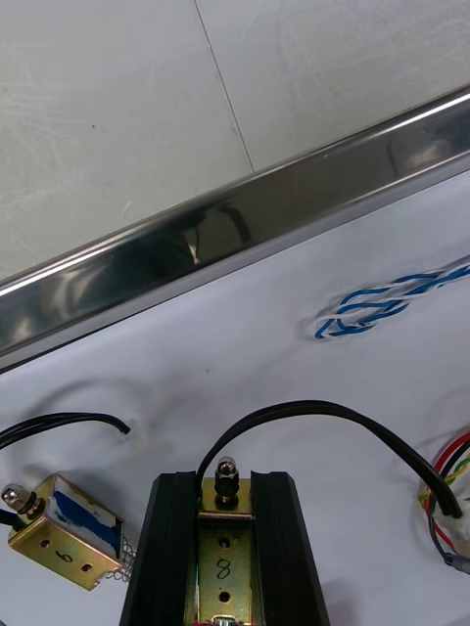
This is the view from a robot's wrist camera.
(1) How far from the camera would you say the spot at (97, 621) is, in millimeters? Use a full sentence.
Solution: The z-distance from the camera to the spot at (97, 621) is 136 mm.
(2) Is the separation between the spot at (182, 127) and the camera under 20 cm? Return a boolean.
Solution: true
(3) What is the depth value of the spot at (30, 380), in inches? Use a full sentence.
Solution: The range from the camera to the spot at (30, 380) is 4.1 in.
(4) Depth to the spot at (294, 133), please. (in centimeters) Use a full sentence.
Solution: The spot at (294, 133) sits 9.8 cm from the camera.
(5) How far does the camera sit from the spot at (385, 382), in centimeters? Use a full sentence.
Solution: The estimated depth of the spot at (385, 382) from the camera is 12.6 cm.
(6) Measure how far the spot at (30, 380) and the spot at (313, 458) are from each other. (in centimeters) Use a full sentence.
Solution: The vector from the spot at (30, 380) to the spot at (313, 458) has a length of 9.3 cm.
